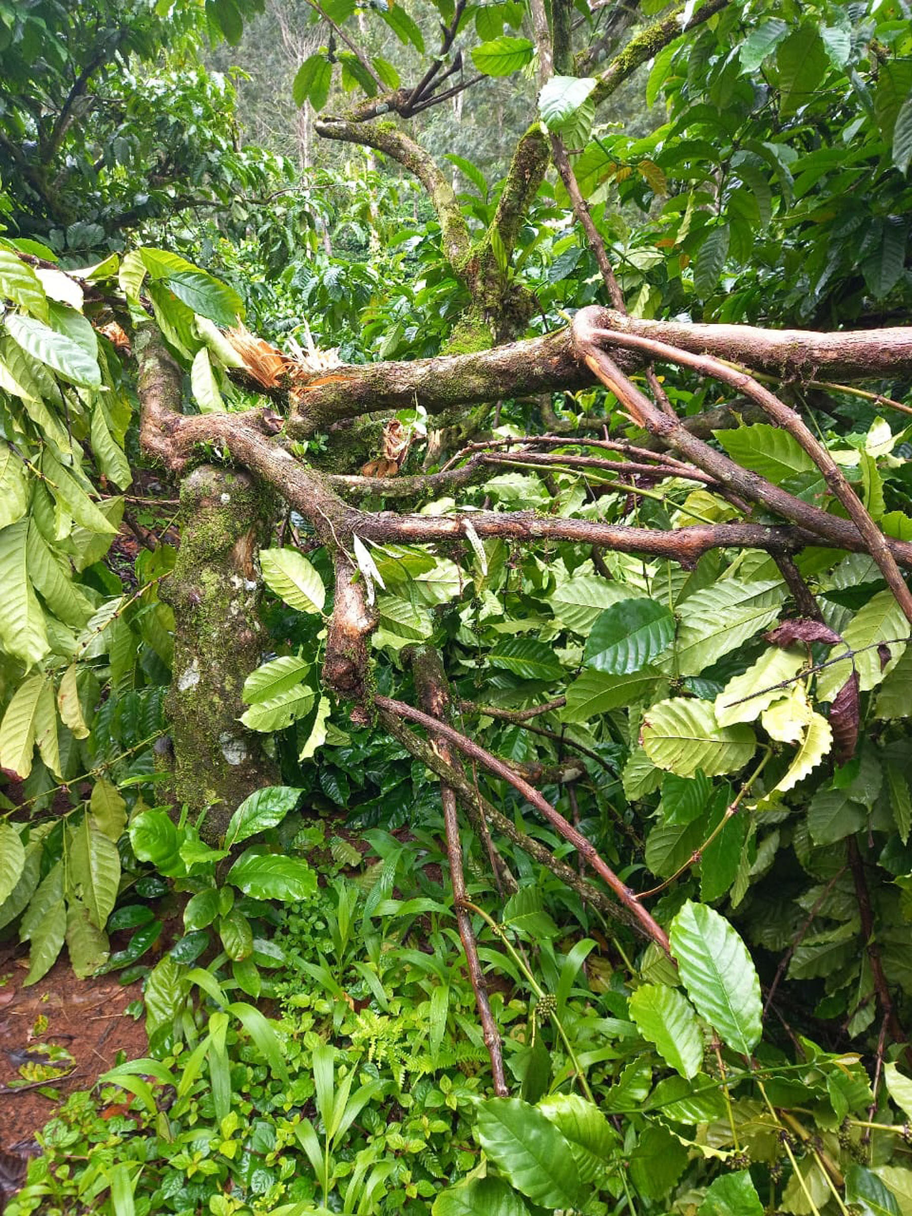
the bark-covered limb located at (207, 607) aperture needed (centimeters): 12
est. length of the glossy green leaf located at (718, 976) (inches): 6
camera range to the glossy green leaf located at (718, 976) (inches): 28
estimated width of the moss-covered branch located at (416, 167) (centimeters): 6
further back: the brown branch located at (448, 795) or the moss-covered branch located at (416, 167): moss-covered branch
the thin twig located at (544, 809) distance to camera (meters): 0.95
